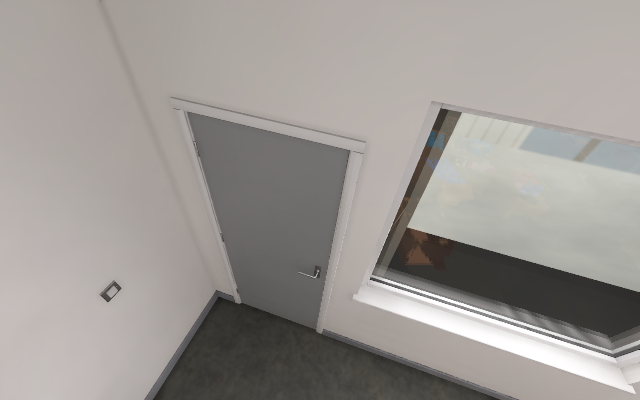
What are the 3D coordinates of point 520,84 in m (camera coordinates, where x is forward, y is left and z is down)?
(0.756, -0.586, -0.338)

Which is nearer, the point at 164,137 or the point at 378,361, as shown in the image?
the point at 164,137

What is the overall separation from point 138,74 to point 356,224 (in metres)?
1.224

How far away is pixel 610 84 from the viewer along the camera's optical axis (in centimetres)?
69.6

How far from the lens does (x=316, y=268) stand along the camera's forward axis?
1.731 metres

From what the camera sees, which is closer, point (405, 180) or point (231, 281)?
point (405, 180)

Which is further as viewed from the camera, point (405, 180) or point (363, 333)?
point (363, 333)

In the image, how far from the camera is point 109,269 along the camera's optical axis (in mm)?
1330

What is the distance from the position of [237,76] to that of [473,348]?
2196 mm

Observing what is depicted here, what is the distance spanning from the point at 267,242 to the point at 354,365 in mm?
1439

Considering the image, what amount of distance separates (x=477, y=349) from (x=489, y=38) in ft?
6.329

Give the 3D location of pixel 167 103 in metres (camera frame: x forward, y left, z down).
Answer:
(1.203, 0.710, -0.449)

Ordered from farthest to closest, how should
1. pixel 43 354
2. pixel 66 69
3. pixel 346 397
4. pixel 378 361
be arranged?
pixel 378 361, pixel 346 397, pixel 43 354, pixel 66 69

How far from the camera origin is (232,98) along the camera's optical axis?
108.0 centimetres

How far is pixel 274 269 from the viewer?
1.925 m

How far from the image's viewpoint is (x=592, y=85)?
709 millimetres

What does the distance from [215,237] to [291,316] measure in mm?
1102

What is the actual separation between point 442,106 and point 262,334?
7.702ft

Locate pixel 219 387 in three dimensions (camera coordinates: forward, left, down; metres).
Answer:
(2.069, 0.805, 1.501)

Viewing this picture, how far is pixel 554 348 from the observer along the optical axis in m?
1.644

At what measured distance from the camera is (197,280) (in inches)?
85.32

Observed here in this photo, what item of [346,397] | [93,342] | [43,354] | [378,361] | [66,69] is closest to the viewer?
[66,69]

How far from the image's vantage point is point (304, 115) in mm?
1031
